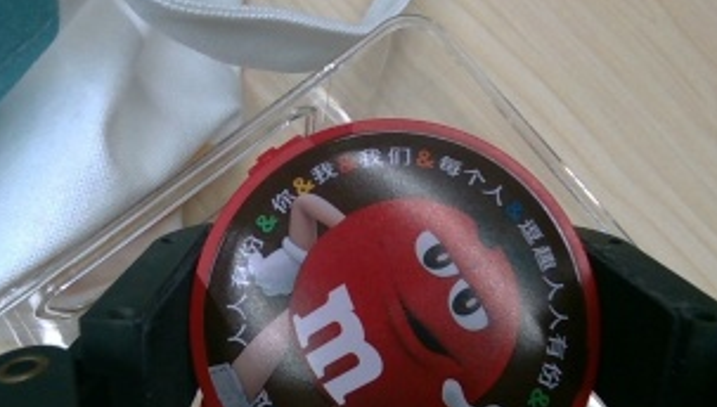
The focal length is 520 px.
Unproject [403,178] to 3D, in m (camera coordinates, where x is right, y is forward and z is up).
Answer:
(0.007, 0.079, 0.004)

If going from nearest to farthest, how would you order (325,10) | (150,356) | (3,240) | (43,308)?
(150,356) < (3,240) < (43,308) < (325,10)

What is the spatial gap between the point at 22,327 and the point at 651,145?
25.1 cm

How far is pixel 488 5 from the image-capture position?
0.762 ft

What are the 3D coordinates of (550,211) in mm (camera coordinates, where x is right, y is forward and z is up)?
(29, 80, -1)

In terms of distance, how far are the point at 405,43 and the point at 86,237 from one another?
15.1 centimetres

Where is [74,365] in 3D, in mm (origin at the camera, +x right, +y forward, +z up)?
(-36, 62, -20)

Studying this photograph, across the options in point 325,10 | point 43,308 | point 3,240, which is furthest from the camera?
point 325,10

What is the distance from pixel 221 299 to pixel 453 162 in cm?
4.1

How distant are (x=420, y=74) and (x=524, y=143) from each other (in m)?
0.05

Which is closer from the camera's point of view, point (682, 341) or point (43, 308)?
point (682, 341)

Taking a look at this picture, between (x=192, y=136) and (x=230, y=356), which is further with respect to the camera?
(x=192, y=136)

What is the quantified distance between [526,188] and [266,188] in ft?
0.13

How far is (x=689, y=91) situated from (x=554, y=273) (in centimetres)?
20.5

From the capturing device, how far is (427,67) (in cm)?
22.1

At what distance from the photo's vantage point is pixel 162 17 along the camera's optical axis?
122mm

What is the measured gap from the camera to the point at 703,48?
242 millimetres

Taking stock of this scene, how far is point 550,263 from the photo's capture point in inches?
3.10

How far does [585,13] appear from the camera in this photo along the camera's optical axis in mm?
238

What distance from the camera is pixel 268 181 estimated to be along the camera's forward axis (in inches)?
3.09

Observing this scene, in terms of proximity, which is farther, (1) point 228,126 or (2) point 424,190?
(1) point 228,126

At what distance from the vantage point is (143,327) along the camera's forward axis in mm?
63

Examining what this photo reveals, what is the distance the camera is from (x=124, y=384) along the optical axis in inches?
2.52
